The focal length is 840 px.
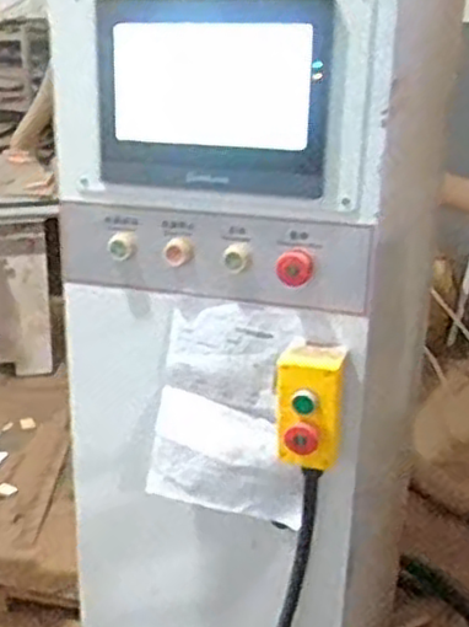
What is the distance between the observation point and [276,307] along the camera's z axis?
1.010 m

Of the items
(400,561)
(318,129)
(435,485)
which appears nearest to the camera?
(318,129)

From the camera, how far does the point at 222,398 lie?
107.2 cm

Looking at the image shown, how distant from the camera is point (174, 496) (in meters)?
1.105

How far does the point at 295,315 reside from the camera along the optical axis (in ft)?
3.309

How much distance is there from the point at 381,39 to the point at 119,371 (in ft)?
1.708

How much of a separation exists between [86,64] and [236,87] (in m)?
0.177

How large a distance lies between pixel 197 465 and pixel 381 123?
1.567ft

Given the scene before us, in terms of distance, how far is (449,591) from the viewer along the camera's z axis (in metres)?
2.320

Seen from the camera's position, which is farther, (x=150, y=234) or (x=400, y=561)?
(x=400, y=561)

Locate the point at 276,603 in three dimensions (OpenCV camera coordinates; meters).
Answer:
(0.059, 0.411, 1.194)

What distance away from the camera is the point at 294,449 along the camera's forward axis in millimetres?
987

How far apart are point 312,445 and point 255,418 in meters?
0.116

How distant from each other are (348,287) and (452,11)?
3.310ft

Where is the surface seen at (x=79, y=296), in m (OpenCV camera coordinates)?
(-0.206, -0.022, 1.104)

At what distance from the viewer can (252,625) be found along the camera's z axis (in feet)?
3.987

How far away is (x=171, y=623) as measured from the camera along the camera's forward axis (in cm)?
122.9

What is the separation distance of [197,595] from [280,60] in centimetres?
74.4

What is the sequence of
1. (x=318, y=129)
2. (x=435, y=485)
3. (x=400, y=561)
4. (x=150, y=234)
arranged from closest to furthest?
(x=318, y=129), (x=150, y=234), (x=400, y=561), (x=435, y=485)

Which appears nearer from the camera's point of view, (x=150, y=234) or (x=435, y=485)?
(x=150, y=234)

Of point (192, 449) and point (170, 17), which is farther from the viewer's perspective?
point (192, 449)

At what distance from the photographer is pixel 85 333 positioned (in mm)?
1118

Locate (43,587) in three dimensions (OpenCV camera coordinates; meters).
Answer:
(-0.493, 0.707, 2.119)
